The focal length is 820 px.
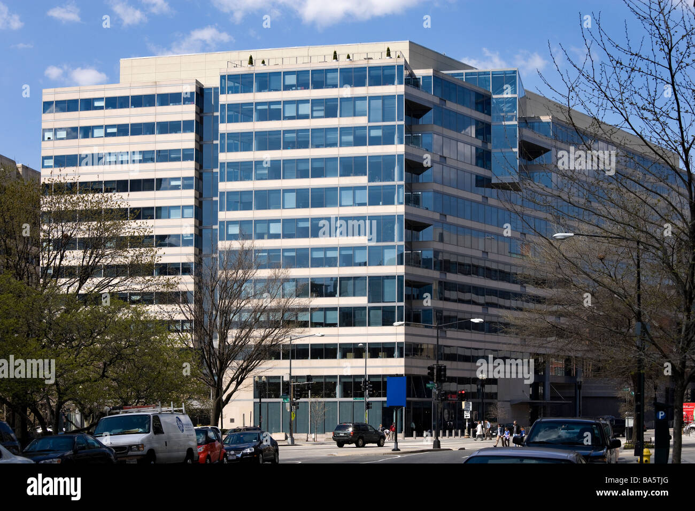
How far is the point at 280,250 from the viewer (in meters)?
78.6

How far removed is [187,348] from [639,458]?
1159 inches

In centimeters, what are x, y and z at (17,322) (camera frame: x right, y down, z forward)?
(-1416, 288, 3519)

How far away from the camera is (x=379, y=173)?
78.2 m

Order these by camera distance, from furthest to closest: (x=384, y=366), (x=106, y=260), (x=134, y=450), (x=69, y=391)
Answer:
(x=384, y=366) → (x=106, y=260) → (x=69, y=391) → (x=134, y=450)

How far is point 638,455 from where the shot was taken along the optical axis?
24906mm

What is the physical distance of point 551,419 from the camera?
61.7ft

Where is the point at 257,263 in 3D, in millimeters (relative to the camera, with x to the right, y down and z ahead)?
(-6505, 563, 59594)

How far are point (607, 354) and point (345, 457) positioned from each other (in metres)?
20.2

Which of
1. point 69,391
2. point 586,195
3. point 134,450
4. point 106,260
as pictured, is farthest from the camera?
point 106,260

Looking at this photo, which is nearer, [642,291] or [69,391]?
[642,291]

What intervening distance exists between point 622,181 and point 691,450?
33.2 metres

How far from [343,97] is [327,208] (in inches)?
435

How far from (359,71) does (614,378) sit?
4222 cm

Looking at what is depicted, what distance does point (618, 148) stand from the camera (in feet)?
55.3

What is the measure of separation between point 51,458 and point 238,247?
5471 cm

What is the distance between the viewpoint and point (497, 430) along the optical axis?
226 feet

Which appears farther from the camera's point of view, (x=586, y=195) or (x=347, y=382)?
(x=347, y=382)

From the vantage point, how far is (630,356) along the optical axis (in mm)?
18922

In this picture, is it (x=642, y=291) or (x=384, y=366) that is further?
(x=384, y=366)

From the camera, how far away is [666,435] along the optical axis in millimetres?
20578

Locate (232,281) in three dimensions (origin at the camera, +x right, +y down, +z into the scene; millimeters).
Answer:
(-7234, 1636, 51750)

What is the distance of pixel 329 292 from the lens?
77.8 meters
